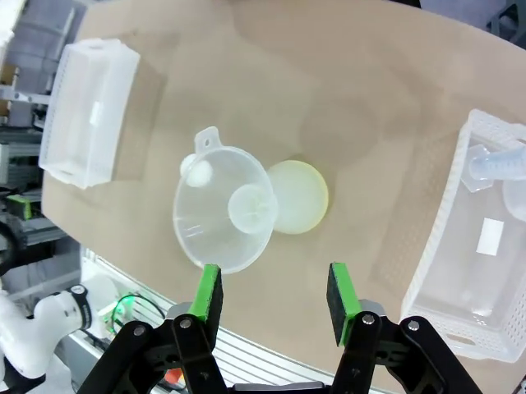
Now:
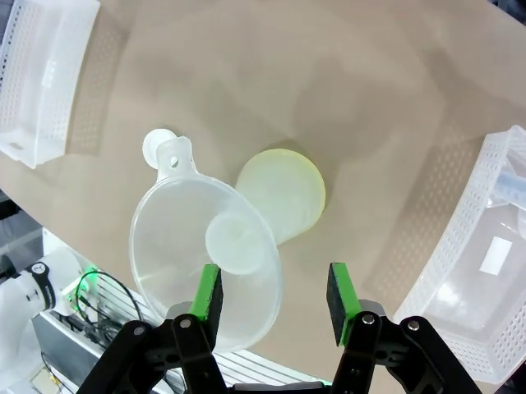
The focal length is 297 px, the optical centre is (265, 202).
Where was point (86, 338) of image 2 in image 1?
hidden
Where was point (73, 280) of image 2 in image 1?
[110, 303]
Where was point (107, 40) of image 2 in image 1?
[147, 86]
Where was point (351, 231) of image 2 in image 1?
[354, 226]
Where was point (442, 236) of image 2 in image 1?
[435, 223]
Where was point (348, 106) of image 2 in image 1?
[340, 122]
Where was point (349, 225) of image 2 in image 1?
[352, 220]
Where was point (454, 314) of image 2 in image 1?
[459, 299]
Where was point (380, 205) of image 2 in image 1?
[376, 200]
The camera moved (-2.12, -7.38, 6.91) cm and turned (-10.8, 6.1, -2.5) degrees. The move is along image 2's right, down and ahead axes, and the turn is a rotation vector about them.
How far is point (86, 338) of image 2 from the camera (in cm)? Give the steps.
Match in image 1: hidden, so can't triangulate
Estimated depth ≈ 70.9 cm
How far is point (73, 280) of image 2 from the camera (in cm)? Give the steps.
Match in image 1: (110, 303)
Lens distortion: too large to triangulate
Estimated depth ≈ 62.7 cm
